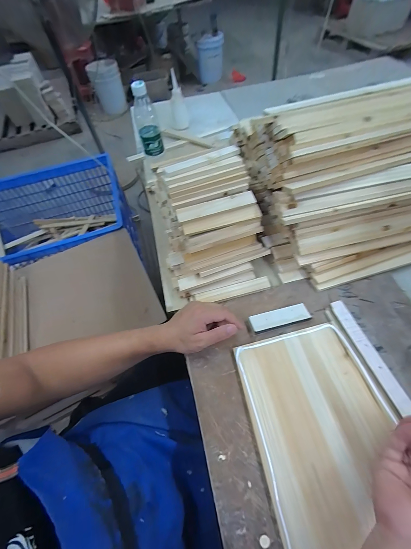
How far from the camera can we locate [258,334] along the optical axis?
1.466 feet

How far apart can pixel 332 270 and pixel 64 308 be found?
0.973 meters

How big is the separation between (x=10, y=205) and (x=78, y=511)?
1632 millimetres

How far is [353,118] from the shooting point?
426 millimetres

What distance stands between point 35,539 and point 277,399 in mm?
346

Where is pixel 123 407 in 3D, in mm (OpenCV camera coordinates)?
(-163, 263, 474)

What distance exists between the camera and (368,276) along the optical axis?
0.497 m

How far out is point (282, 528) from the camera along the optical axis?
300 millimetres

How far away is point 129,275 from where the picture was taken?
1.019 metres

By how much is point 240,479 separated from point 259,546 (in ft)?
0.221

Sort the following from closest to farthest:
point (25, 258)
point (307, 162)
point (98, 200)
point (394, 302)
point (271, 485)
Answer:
1. point (271, 485)
2. point (307, 162)
3. point (394, 302)
4. point (25, 258)
5. point (98, 200)

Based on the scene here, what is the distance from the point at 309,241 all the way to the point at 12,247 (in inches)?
66.01

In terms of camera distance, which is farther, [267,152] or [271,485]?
[267,152]

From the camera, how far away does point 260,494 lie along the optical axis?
330mm

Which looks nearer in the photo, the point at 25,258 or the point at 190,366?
the point at 190,366

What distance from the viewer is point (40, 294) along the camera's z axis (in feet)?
3.156

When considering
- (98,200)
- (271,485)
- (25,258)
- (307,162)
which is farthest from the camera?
(98,200)

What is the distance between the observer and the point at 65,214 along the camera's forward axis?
154.1 cm

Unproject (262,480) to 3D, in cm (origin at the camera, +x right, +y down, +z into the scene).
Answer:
(8.1, 29.3, 33.9)

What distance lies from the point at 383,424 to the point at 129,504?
1.255 feet

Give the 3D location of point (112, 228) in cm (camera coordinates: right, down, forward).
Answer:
(-40.3, -20.0, 103.8)

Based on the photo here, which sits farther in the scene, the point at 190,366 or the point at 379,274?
the point at 379,274

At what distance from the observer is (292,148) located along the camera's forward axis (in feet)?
1.308
